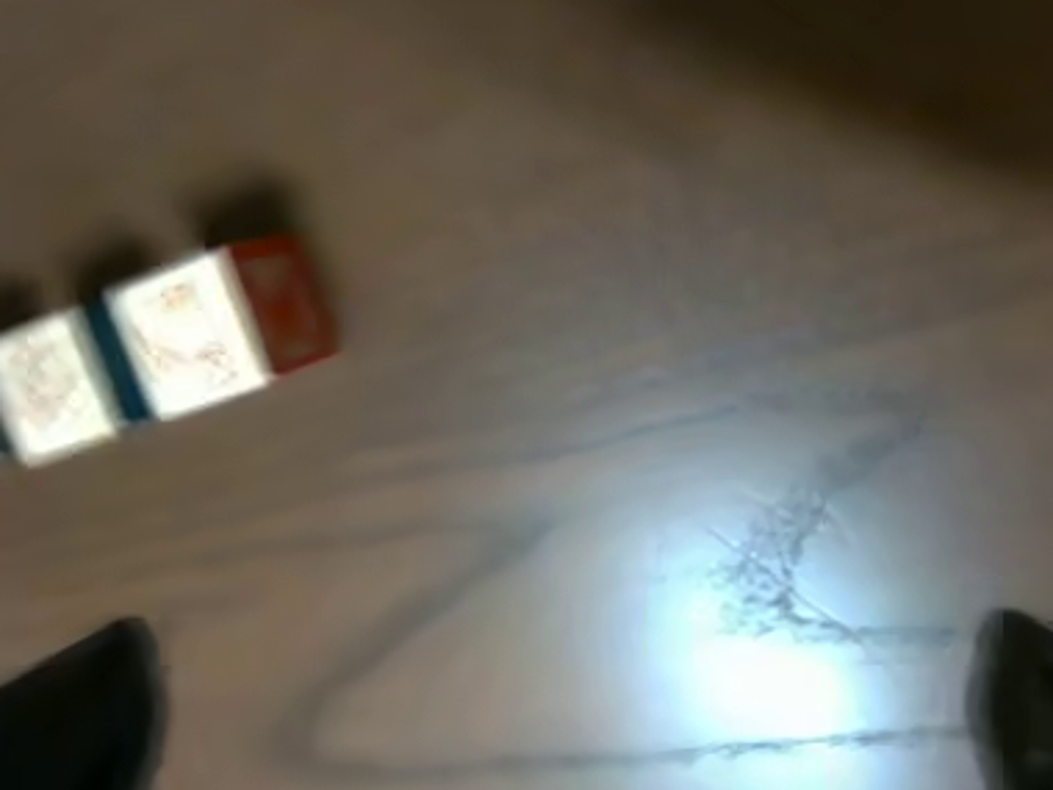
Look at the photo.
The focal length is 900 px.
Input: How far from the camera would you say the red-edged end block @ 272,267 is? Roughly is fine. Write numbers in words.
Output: twenty centimetres
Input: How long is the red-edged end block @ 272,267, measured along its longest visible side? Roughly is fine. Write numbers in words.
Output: three centimetres
